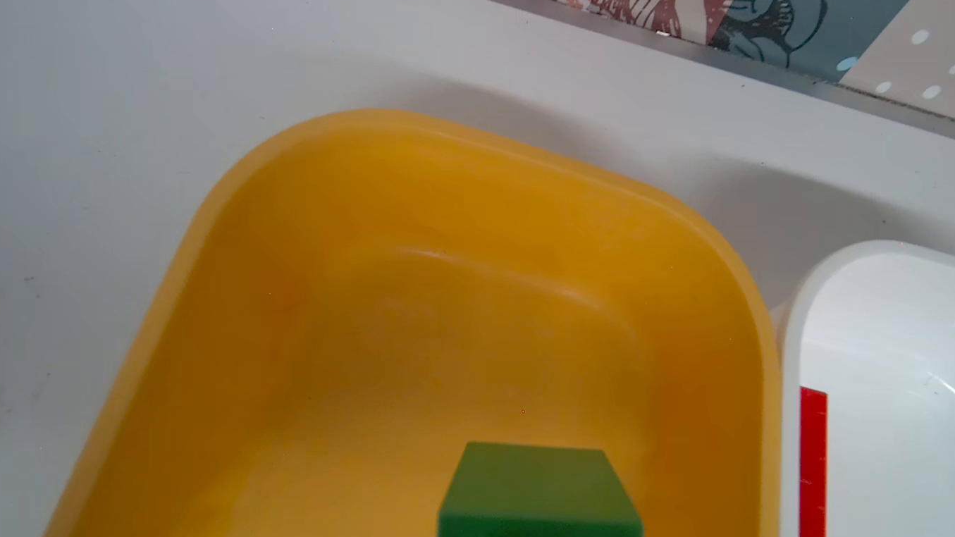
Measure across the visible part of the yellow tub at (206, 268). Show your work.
True size ≈ 16.7 cm
Opposite edges: (98, 421), (779, 421)
Size in pixels = 779 - 98 = 681 px
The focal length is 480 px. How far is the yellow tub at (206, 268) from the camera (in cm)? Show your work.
Depth = focal length · true size / size in pixels = 480 · 16.7 / 681 = 11.8 cm
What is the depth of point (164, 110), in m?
0.194
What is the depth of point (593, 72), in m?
0.240
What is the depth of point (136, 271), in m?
0.175
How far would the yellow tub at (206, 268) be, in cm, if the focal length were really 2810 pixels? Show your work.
Depth = focal length · true size / size in pixels = 2810 · 16.7 / 681 = 68.9 cm
